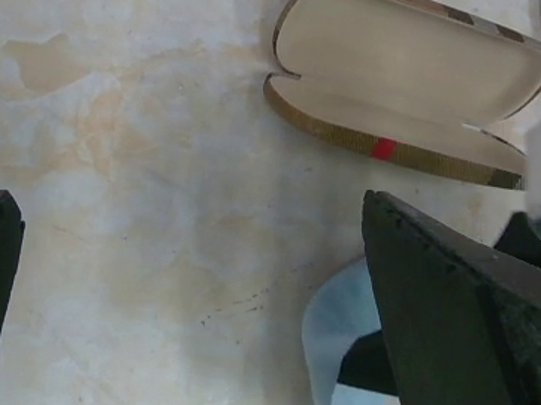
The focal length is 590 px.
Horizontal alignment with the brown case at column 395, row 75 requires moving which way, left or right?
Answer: Right
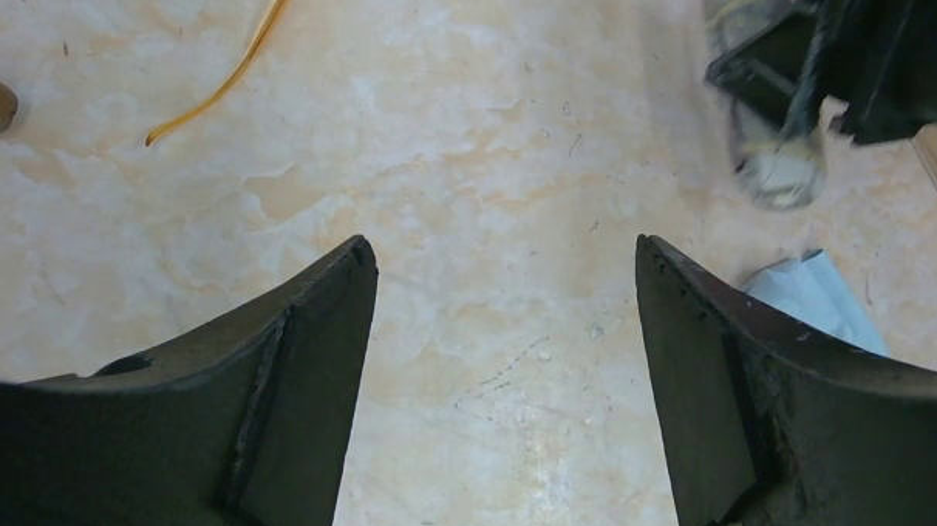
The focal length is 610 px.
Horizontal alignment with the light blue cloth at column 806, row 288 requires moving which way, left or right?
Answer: Right
